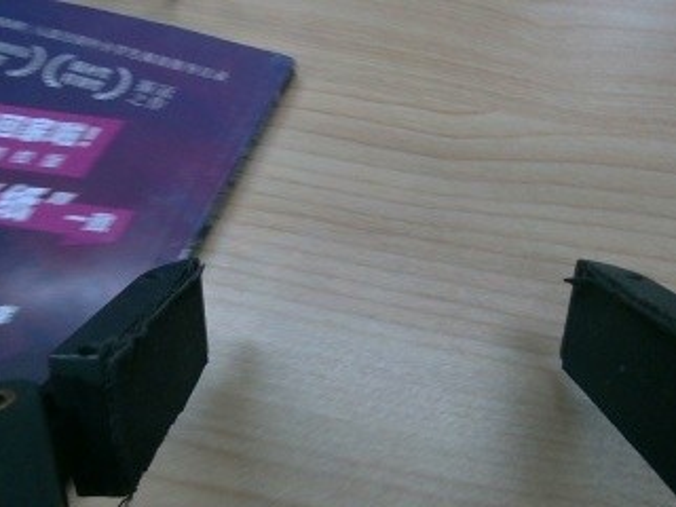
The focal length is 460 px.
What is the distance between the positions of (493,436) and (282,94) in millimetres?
120

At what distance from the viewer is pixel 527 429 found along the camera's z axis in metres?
0.102

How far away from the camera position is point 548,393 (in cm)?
10.5

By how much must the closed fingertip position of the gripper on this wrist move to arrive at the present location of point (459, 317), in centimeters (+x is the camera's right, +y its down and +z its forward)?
(2.0, 1.0, 0.2)

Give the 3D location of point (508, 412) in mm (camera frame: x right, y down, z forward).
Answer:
(39, 36, 104)

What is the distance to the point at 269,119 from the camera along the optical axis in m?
0.148

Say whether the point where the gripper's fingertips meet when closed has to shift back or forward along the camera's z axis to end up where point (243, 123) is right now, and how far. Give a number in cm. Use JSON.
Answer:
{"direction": "forward", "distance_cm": 2.6}

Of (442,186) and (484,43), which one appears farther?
(484,43)

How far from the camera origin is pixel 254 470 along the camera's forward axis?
99mm

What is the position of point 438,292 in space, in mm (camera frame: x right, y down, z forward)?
(26, 10, 118)

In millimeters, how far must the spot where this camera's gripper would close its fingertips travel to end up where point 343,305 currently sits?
12

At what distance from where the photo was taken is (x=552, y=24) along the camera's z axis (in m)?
0.165

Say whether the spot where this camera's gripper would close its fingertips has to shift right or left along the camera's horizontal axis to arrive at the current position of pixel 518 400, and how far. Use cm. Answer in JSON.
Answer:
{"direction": "right", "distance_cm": 3.1}

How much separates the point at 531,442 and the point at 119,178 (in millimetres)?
125

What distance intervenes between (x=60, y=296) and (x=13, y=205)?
0.113 feet

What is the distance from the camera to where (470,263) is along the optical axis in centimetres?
12.1

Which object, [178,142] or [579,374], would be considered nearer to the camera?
[579,374]

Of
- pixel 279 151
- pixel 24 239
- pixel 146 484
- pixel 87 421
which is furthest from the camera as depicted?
pixel 279 151

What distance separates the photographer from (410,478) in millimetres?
98

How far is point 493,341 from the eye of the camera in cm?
11.1

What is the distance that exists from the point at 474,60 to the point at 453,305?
0.301ft

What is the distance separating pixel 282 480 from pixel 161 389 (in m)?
0.041

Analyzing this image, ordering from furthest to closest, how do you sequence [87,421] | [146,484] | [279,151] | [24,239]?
[279,151]
[24,239]
[146,484]
[87,421]

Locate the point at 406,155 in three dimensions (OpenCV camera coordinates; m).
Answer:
(0.021, -0.030, 0.139)

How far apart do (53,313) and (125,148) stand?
0.052 metres

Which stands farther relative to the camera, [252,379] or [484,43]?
[484,43]

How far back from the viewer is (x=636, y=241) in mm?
122
